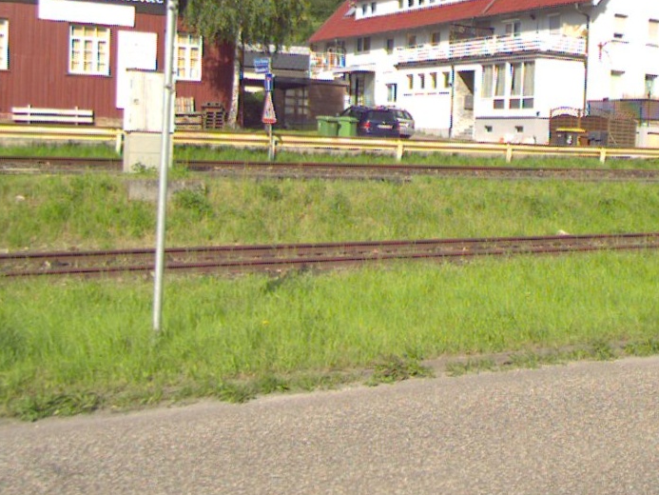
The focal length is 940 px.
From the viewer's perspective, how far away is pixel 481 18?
49.4 meters

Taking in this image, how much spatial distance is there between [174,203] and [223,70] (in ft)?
86.8

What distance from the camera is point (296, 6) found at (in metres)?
37.5

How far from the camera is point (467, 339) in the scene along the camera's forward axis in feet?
24.8

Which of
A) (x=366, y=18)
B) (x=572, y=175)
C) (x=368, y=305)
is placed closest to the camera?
(x=368, y=305)

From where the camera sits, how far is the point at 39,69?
1491 inches

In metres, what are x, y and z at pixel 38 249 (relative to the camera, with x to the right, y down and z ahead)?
(-3.57, 0.01, 11.88)

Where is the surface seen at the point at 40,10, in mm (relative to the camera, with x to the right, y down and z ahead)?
(-11476, -9070, 37605)

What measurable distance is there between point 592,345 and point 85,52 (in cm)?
3412

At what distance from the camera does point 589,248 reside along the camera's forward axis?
12615mm

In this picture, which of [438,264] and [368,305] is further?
[438,264]

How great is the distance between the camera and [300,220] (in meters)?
15.0

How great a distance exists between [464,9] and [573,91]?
9.31 m

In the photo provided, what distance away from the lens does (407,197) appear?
16576mm

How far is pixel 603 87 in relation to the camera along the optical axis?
143 ft

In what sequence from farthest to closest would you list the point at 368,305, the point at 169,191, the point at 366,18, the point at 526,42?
the point at 366,18 → the point at 526,42 → the point at 169,191 → the point at 368,305

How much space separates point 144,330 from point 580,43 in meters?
39.1

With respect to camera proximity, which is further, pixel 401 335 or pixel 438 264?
pixel 438 264

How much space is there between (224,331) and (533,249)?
7.10 meters

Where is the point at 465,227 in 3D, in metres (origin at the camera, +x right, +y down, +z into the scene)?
(2.34, -0.34, 15.85)

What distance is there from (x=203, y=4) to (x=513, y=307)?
2830cm

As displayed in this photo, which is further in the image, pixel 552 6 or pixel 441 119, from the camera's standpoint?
pixel 441 119

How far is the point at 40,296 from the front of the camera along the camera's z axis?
8868 millimetres
